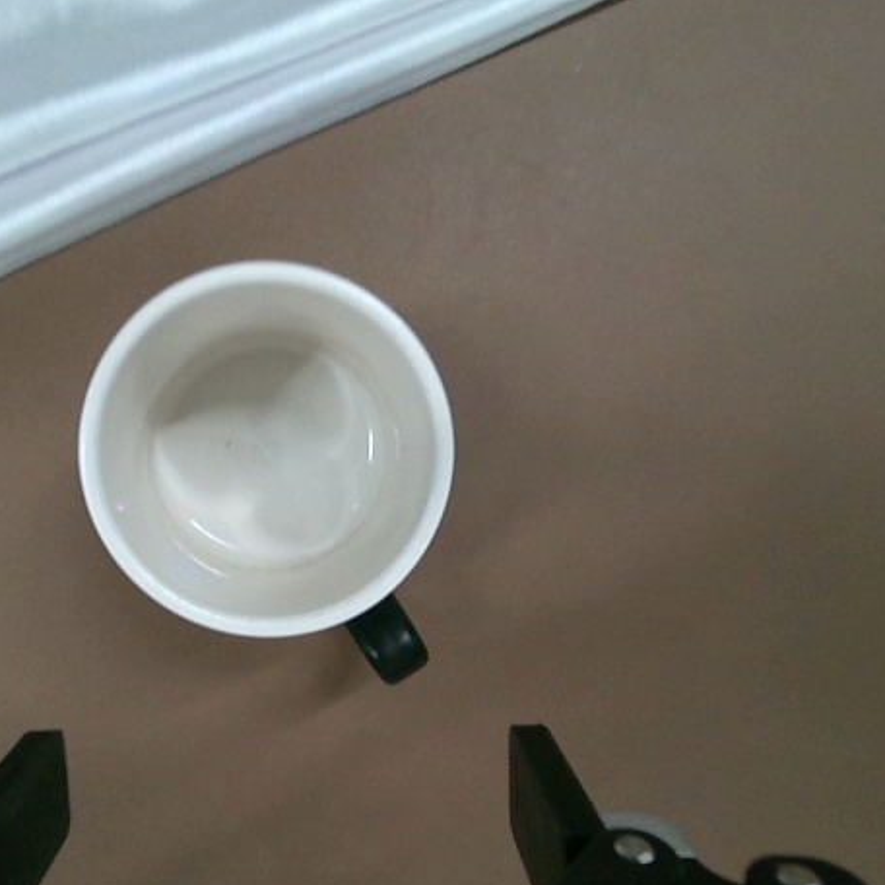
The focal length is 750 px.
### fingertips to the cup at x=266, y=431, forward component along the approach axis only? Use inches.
Around 4.2 in forward.

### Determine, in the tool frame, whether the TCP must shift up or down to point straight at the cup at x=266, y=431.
The gripper should go up.

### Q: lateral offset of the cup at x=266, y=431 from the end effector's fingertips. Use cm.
That's 1.3 cm to the left.

